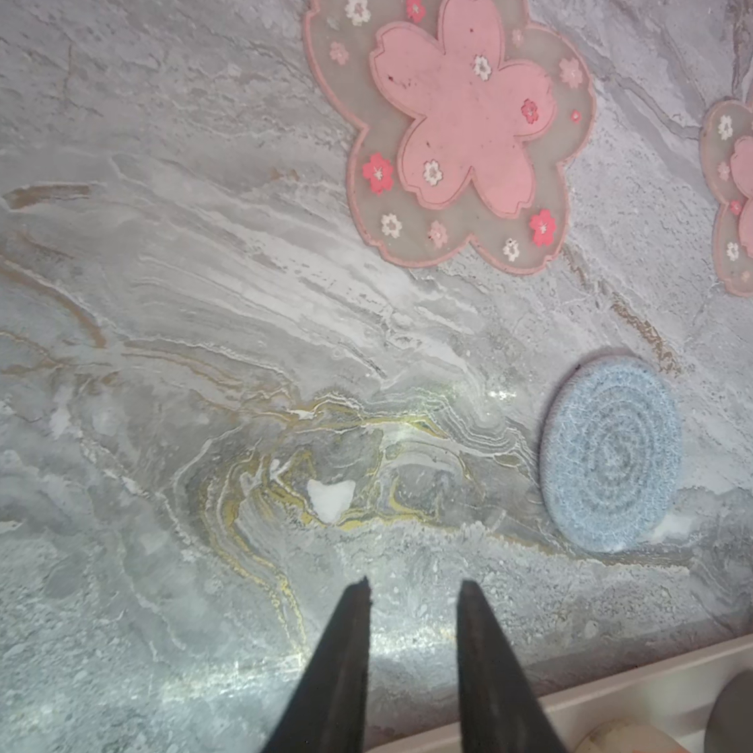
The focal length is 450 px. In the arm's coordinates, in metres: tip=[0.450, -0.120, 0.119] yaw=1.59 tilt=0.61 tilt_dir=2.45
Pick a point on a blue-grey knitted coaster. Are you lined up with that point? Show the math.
Blue-grey knitted coaster: pixel (610, 442)
Going straight down, the gripper lands at: (304, 473)
Offset right in the image ≈ 0.168 m
Offset up in the image ≈ -0.002 m
Image right, in the arm's axes = (cos(yaw), sin(yaw)) = (cos(1.59), sin(1.59)) = (-0.019, 1.000)
Image up, in the arm's axes = (-sin(yaw), cos(yaw)) = (-1.000, -0.019)
Move = offset right · image right + offset up · image up = 0.168 · (-0.019, 1.000) + (-0.002) · (-1.000, -0.019) = (-0.001, 0.168) m
New position = tip + move = (0.450, -0.120) + (-0.001, 0.168) = (0.449, 0.048) m
Length of the move = √((-0.001)² + 0.168²) = 0.168 m
Lined up (within 0.02 m)? 0.168 ≥ 0.02, so no
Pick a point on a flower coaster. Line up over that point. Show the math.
Flower coaster: pixel (461, 89)
Going straight down, the gripper lands at: (304, 473)
Offset right in the image ≈ 0.075 m
Offset up in the image ≈ 0.164 m
Image right, in the arm's axes = (cos(yaw), sin(yaw)) = (cos(1.59), sin(1.59)) = (-0.019, 1.000)
Image up, in the arm's axes = (-sin(yaw), cos(yaw)) = (-1.000, -0.019)
Move = offset right · image right + offset up · image up = 0.075 · (-0.019, 1.000) + 0.164 · (-1.000, -0.019) = (-0.165, 0.072) m
New position = tip + move = (0.450, -0.120) + (-0.165, 0.072) = (0.285, -0.048) m
Length of the move = √((-0.165)² + 0.072²) = 0.180 m
Lined up before the move (within 0.02 m)? 0.180 ≥ 0.02, so no
